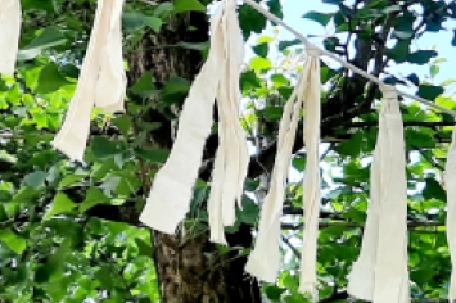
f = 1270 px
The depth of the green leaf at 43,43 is 65.5 in.
